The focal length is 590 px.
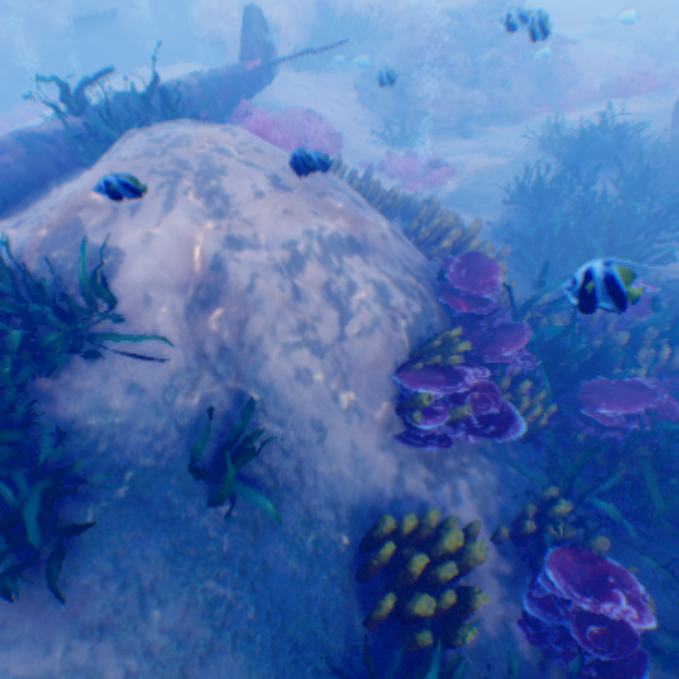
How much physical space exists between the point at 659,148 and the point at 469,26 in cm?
1175

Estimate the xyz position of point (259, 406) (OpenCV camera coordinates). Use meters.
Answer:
(-0.83, 0.68, 5.93)

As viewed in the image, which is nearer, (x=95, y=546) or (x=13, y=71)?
(x=95, y=546)

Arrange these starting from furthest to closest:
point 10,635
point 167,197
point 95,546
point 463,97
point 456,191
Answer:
1. point 463,97
2. point 456,191
3. point 167,197
4. point 95,546
5. point 10,635

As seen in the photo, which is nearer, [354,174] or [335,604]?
[335,604]

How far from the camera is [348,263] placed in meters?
6.87

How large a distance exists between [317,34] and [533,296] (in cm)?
1969

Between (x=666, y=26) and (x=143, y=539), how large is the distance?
4178cm

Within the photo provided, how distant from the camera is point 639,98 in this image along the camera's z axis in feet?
60.7

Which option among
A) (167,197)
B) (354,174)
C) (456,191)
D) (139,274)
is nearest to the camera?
(139,274)

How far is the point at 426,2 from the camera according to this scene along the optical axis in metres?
24.9

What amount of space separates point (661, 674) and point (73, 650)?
17.0 ft

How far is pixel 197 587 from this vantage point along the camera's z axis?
510 cm

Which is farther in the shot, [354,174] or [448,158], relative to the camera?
[448,158]

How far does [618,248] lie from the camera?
11.4 m

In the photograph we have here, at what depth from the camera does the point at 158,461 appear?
5.61m

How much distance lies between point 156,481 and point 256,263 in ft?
8.08

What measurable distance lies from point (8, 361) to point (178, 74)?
55.1ft

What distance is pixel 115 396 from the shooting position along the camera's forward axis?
18.6 feet

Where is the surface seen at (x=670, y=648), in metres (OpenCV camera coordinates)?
(2.93, 2.77, 5.55)

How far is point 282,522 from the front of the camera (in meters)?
5.60

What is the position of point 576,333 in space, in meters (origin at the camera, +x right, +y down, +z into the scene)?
(3.24, -0.06, 8.62)

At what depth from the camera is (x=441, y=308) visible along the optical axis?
26.1 feet
